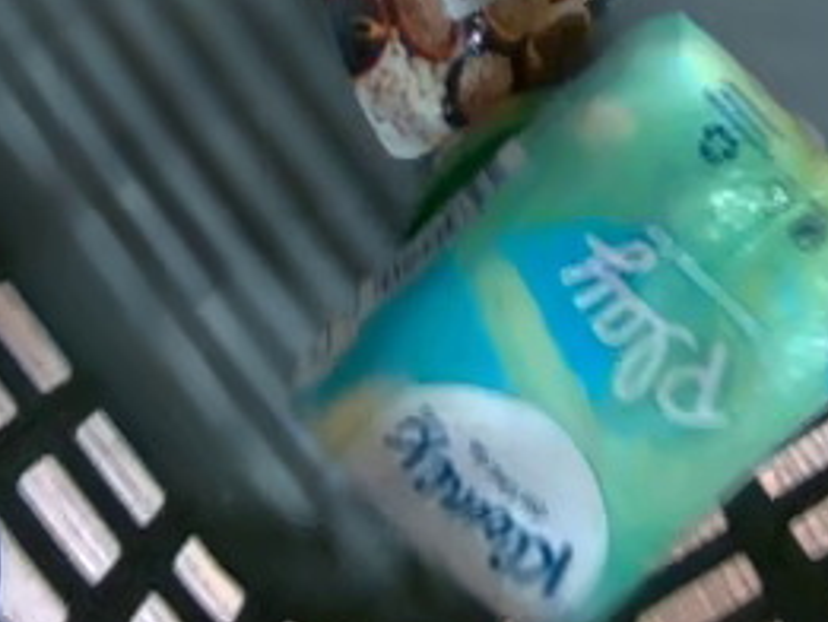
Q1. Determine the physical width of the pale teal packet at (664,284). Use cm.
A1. 5.2 centimetres

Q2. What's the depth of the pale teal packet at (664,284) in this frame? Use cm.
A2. 12.8 centimetres

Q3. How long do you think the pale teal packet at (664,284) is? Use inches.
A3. 2.9 inches

